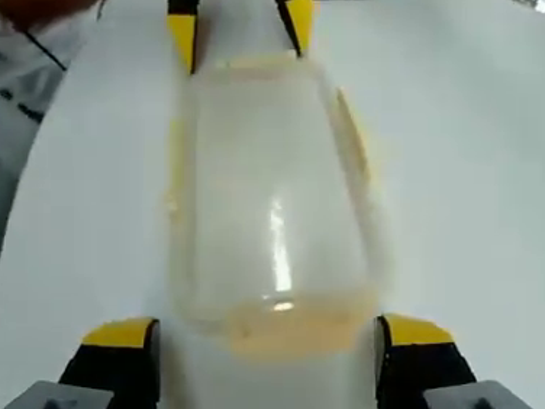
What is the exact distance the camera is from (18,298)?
141 mm

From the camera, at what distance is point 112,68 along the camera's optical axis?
0.766ft

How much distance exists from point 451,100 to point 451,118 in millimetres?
22

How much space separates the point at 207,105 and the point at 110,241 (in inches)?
4.51

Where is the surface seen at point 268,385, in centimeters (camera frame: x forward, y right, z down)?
(12.9, -0.1, 8.6)

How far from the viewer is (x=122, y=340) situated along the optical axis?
87 millimetres

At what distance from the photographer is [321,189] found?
0.176m

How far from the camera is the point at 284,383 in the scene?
12.9 centimetres

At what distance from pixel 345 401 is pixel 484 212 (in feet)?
0.464

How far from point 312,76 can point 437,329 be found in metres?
0.195

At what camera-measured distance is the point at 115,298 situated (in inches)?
5.76

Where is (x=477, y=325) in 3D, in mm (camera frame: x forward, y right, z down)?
(135, 115, 71)

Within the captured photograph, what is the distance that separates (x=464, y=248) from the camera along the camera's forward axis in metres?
0.157

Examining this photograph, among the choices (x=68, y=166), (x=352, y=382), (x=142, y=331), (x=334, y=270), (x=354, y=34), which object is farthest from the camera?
(x=354, y=34)

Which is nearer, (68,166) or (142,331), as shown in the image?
(142,331)

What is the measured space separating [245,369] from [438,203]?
0.143m

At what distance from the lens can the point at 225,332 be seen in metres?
0.140

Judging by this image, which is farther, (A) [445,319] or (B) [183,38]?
(B) [183,38]

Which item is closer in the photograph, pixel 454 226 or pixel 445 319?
pixel 445 319

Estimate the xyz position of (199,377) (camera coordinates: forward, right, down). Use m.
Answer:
(0.130, -0.034, 0.085)

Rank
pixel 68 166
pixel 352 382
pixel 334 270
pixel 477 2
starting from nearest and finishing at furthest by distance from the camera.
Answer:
pixel 352 382, pixel 334 270, pixel 68 166, pixel 477 2

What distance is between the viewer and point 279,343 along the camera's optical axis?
13.8 cm

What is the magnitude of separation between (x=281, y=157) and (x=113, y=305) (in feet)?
0.429
